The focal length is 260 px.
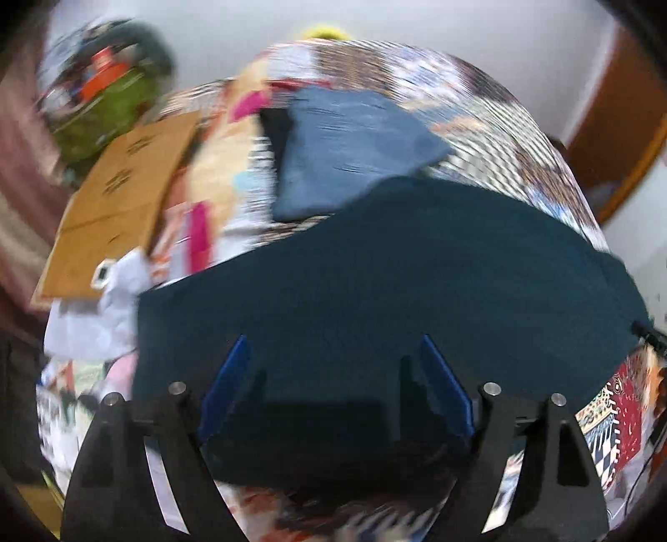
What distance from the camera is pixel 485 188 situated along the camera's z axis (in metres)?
0.229

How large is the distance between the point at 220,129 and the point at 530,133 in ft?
2.340

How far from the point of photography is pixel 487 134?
1.045 ft

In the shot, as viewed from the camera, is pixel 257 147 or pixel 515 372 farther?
pixel 257 147

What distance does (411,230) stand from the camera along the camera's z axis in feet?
0.663

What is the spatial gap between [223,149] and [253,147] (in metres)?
0.054

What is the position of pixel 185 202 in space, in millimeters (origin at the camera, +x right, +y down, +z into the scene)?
(-273, -122, 405)

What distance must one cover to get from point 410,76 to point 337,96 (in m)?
0.282

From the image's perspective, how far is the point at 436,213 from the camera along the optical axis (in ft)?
0.680

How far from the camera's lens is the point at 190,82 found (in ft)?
3.399

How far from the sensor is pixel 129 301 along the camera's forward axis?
0.906 ft

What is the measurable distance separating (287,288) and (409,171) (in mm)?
218

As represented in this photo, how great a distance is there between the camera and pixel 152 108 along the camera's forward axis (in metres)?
0.615

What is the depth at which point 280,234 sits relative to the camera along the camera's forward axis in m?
0.310

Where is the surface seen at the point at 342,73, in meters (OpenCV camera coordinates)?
(0.020, -0.477, 0.493)

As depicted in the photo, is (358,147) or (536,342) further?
(358,147)

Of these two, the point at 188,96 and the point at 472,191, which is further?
the point at 188,96
